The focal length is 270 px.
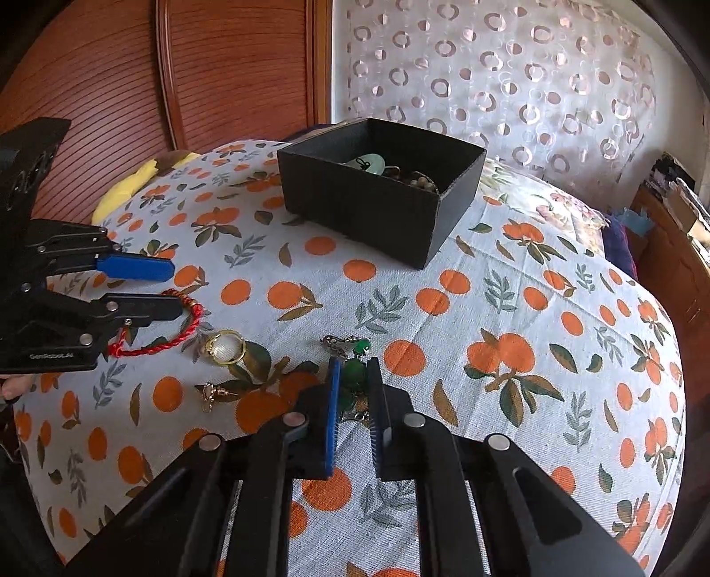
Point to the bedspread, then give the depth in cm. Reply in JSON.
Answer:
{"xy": [443, 319], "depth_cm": 15.1}

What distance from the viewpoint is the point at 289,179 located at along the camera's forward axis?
18.8 cm

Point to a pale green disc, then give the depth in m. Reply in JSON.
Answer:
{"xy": [371, 161], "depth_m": 0.195}

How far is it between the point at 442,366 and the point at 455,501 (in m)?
0.09

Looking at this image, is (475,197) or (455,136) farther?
(455,136)

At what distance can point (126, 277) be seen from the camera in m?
0.14

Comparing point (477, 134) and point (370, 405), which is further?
point (477, 134)

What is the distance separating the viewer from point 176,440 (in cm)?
10.1

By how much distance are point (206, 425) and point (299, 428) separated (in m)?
0.07

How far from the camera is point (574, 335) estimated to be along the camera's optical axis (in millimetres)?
141

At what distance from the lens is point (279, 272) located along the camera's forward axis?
6.81 inches

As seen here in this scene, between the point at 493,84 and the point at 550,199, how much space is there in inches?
42.86

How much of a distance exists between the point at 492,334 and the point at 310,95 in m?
1.36

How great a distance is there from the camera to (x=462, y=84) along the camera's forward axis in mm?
1321

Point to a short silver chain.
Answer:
[335,344]

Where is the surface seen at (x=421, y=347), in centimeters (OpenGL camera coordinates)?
(3.6, -2.5, -14.0)

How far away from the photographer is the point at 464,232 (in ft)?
0.67

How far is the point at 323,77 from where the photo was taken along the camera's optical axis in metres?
1.62

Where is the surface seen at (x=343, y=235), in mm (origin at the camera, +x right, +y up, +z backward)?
(-8, 48, -198)

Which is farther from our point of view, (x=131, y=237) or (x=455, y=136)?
(x=455, y=136)

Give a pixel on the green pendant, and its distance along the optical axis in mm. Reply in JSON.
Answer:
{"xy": [353, 373], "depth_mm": 117}
